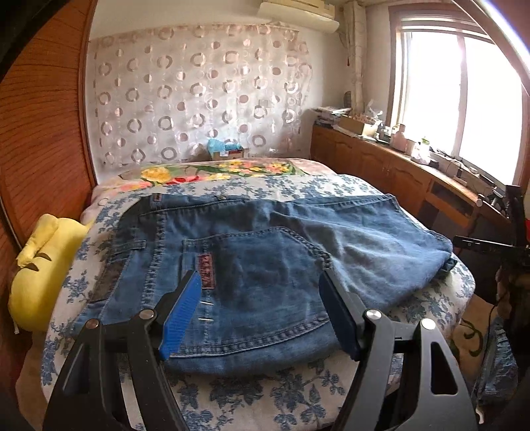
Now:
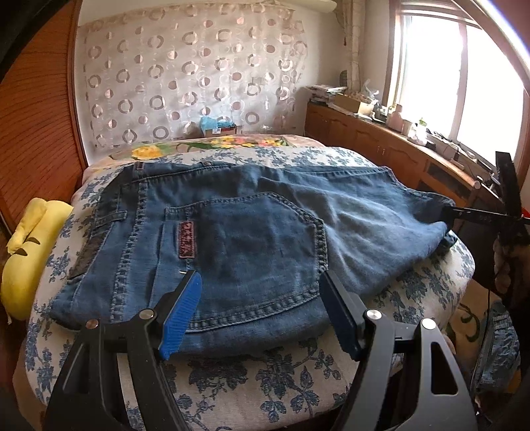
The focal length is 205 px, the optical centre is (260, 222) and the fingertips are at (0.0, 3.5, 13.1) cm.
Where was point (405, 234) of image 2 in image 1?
[405, 264]
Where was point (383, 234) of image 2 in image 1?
[385, 266]
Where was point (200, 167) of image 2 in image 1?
[215, 202]
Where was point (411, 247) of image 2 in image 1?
[410, 278]
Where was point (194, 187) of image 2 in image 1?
[210, 220]
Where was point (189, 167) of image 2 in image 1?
[205, 201]
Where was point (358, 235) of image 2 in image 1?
[362, 267]
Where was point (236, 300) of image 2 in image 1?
[253, 327]
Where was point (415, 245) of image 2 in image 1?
[414, 276]
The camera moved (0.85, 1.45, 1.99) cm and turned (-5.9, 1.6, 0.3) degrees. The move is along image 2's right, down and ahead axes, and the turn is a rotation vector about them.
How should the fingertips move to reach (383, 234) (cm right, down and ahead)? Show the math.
In image 1: (385, 266)
Lens distortion: too large to triangulate
Estimated depth ≈ 19.8 cm
Right of the camera ≈ 13.7 cm
Down from the camera ≈ 1.4 cm
From the fingertips = (right, down, depth) − fingertips = (13.7, 1.4, 19.8) − (0.0, 3.5, 13.1) = (13.7, -2.1, 6.7) cm
If I closed now, would that point be between the fingertips? no
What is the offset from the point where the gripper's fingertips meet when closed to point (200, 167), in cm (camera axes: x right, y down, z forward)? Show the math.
In image 1: (215, 202)
Lens distortion: too large to triangulate
Estimated depth ≈ 25.3 cm
Right of the camera ≈ -7.9 cm
Down from the camera ≈ -7.1 cm
From the fingertips = (right, down, depth) − fingertips = (-7.9, -7.1, 25.3) − (0.0, 3.5, 13.1) = (-7.9, -10.6, 12.2) cm
If I closed now, would that point be between the fingertips? no
